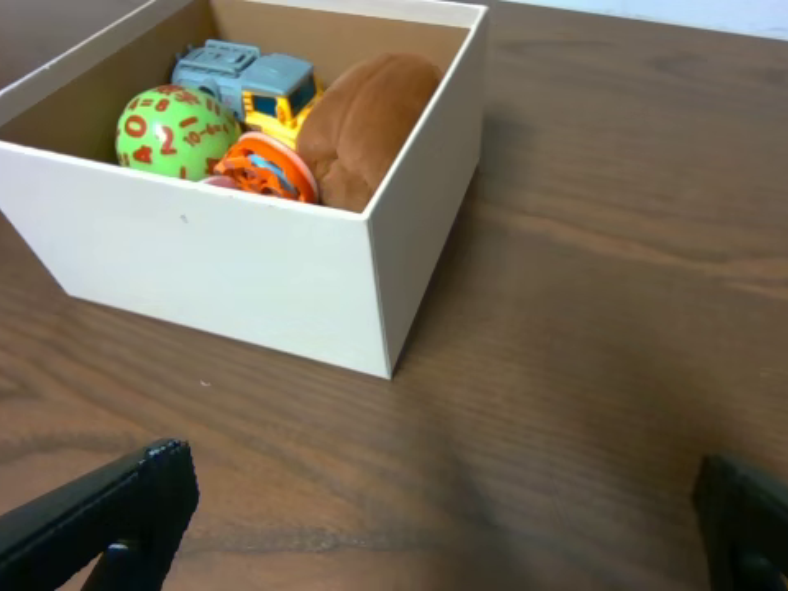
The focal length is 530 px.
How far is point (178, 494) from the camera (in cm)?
9.2
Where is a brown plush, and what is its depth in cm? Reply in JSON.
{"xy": [366, 114], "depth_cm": 26.1}
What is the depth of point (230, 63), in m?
0.314
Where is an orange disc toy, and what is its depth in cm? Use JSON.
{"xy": [260, 163], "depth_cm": 26.2}
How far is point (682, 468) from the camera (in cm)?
22.8
